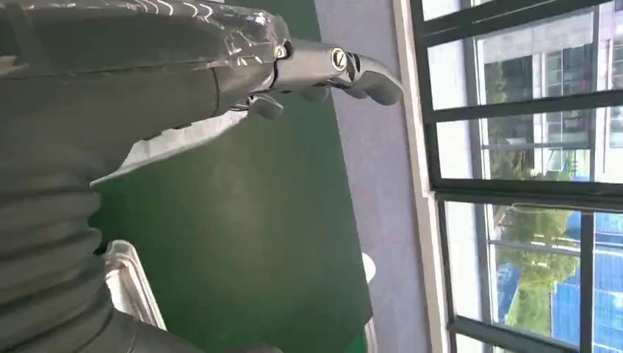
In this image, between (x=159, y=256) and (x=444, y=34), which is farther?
(x=444, y=34)

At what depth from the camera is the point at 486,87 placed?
88.84 inches

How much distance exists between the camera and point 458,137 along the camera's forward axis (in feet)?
8.025

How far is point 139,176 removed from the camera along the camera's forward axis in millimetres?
347

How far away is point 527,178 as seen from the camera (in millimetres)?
2220

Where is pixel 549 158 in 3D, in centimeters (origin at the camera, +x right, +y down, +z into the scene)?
(158.6, -13.0, 211.3)

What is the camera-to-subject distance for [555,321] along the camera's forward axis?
2409mm

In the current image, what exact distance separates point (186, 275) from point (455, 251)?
278.7cm

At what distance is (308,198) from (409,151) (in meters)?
1.991

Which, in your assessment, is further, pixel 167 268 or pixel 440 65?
pixel 440 65

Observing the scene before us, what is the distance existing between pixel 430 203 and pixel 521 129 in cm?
82.4

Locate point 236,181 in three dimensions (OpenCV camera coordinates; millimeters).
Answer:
(-114, 5, 445)

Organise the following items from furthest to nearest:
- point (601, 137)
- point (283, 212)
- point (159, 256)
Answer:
point (601, 137)
point (283, 212)
point (159, 256)

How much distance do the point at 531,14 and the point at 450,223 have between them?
5.298 feet

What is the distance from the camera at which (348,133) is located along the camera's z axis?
1.815m

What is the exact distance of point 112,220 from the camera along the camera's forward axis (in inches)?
12.84

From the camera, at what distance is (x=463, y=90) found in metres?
2.346

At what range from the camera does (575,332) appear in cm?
233.2

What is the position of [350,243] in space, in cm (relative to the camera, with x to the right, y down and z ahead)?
(7.3, 13.9, 67.0)

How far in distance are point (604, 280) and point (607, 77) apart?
1.363 metres

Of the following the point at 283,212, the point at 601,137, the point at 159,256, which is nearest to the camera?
the point at 159,256

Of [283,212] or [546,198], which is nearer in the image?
[283,212]

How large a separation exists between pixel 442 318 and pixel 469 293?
355 mm
